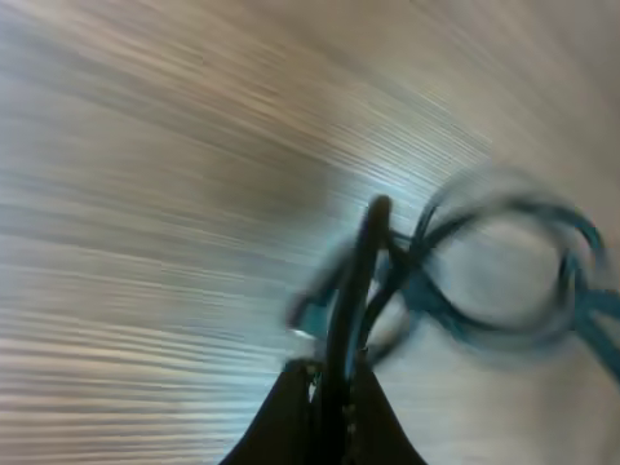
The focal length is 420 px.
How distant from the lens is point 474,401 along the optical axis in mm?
423

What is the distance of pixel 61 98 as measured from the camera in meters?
0.178

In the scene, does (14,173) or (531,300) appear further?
(531,300)

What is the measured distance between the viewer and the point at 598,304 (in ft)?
0.665

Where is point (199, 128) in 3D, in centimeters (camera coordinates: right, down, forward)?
(-5.4, -5.1, 20.8)

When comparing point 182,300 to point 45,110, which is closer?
point 45,110

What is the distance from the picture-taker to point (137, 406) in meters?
0.242

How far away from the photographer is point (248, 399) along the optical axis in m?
0.280

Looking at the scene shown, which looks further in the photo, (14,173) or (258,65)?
(258,65)

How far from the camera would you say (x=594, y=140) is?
1.224 ft

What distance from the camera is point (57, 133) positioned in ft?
0.595

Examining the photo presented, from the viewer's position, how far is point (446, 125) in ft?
0.926

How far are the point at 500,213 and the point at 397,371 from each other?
15.7cm

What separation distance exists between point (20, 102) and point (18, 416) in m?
0.153

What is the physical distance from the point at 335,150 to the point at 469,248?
15.8 cm

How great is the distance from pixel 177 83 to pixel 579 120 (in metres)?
0.335

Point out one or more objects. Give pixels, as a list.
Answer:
- cord (433,300)

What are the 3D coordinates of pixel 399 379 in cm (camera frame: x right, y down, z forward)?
(7.6, 12.4, 35.1)
